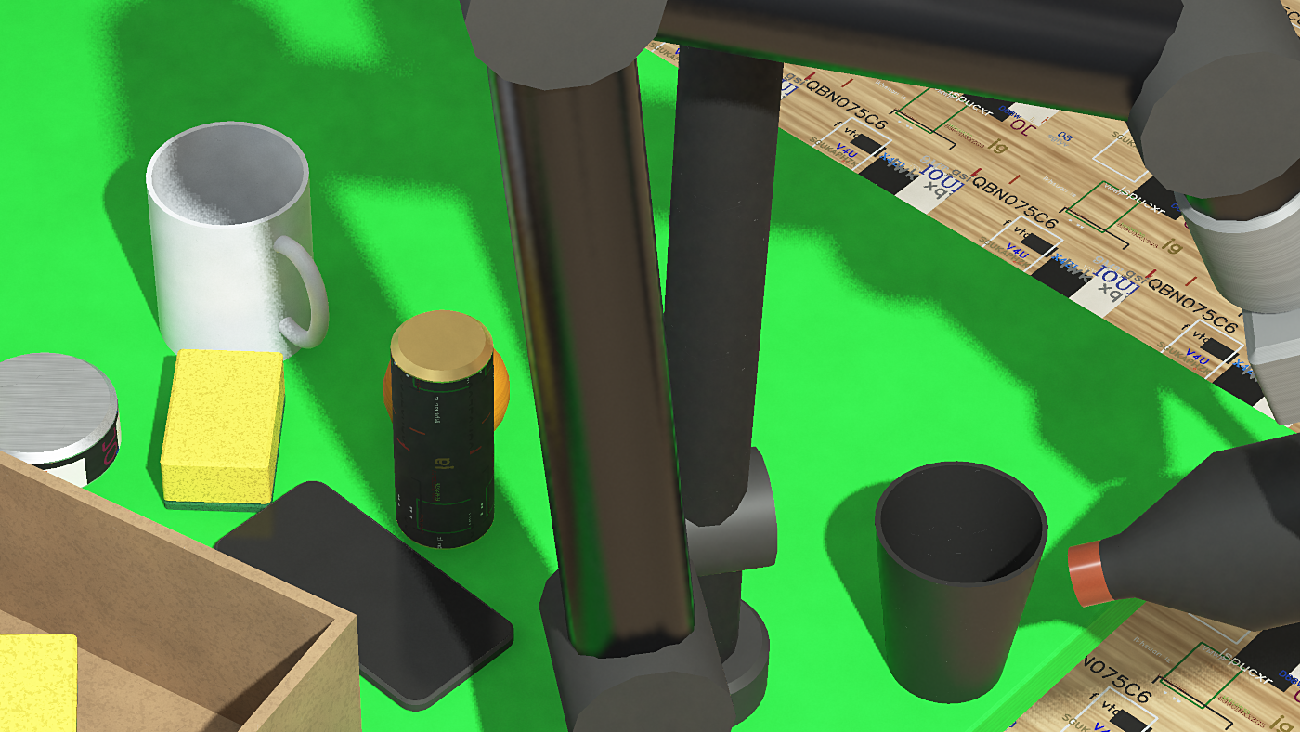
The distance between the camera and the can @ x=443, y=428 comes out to 196 centimetres.
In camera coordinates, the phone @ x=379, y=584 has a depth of 200 centimetres.
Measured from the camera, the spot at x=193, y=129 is 211 centimetres away.
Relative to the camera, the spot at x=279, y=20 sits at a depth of 235 centimetres.
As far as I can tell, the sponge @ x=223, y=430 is 204 centimetres from the camera.
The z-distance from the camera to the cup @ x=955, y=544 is 197 centimetres.
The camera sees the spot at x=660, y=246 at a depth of 221 centimetres.
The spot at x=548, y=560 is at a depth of 203 centimetres.
